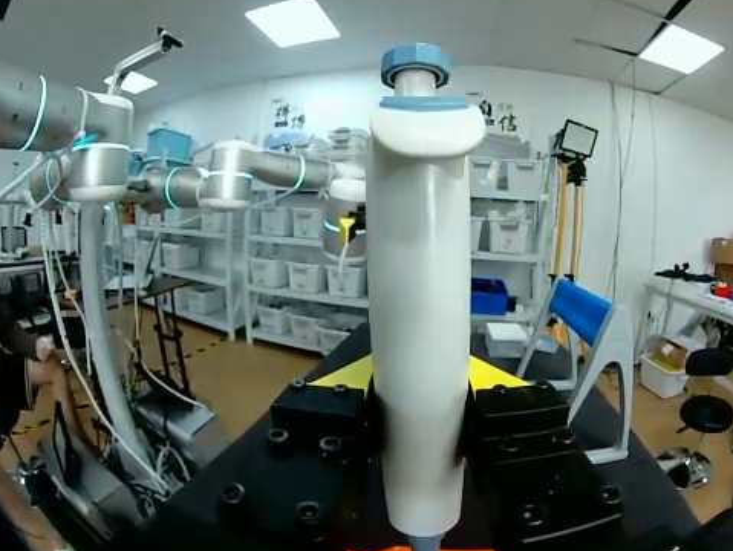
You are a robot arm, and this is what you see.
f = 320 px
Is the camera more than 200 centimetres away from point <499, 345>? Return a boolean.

false

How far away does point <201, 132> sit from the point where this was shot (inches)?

approx. 129.8 inches

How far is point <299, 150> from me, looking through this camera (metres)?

approx. 2.385 metres

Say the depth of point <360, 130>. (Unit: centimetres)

approx. 223.5 centimetres

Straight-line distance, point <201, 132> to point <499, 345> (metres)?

approx. 3.934 metres

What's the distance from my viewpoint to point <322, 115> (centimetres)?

approx. 283.3 centimetres

